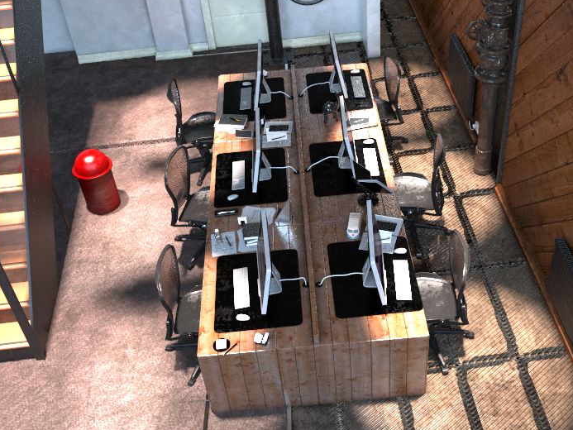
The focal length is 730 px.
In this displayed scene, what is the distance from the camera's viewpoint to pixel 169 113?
943 cm

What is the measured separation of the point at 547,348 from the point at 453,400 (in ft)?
3.26

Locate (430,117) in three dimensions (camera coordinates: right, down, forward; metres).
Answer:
(1.77, -1.20, 8.91)

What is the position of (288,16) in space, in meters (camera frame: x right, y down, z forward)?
(0.02, -2.78, 10.25)

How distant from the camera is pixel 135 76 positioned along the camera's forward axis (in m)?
10.2

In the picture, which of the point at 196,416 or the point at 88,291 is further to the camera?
the point at 88,291

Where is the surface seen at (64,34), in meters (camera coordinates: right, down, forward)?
(-3.21, -2.63, 10.78)

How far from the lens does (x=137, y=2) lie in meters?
10.1

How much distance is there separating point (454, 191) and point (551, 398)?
2670 millimetres

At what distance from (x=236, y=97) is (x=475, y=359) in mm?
3898

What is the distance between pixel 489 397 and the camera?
5860mm

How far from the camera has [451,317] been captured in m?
5.91

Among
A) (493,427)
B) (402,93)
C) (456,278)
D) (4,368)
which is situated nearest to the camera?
(493,427)

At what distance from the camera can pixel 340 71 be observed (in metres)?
7.63

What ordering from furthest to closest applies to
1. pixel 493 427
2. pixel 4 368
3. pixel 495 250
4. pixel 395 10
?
pixel 395 10 > pixel 495 250 > pixel 4 368 > pixel 493 427

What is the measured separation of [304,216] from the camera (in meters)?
6.46

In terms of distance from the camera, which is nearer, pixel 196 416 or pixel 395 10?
pixel 196 416

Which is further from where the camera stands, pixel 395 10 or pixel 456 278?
pixel 395 10

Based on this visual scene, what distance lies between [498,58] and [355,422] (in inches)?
145

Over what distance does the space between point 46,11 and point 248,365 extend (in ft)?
23.2

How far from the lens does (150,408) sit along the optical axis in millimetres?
6091

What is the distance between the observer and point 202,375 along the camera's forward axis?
18.7 ft

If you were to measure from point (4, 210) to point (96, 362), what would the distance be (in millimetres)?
1524
